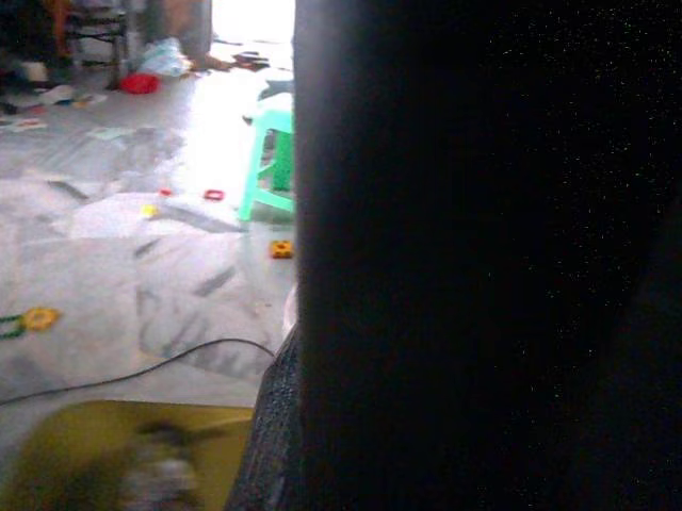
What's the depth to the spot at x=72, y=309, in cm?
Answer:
Looks like 104.8 cm.
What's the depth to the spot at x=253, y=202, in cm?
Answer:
Looks like 145.0 cm.
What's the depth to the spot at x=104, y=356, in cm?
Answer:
Looks like 95.2 cm.
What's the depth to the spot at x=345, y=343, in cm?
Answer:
Looks like 6.0 cm.
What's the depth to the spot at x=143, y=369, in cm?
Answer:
Looks like 93.8 cm.
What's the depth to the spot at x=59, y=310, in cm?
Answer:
Looks like 103.9 cm.
